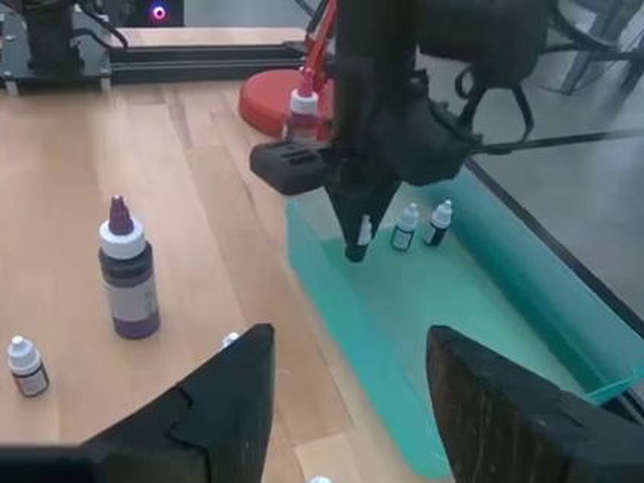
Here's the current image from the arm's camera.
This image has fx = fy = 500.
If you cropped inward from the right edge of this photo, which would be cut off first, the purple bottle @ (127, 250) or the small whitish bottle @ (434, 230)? the small whitish bottle
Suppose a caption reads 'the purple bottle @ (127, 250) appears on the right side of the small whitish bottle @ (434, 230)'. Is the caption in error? yes
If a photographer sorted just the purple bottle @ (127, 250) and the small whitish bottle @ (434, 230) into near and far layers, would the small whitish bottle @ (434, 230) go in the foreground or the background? the background
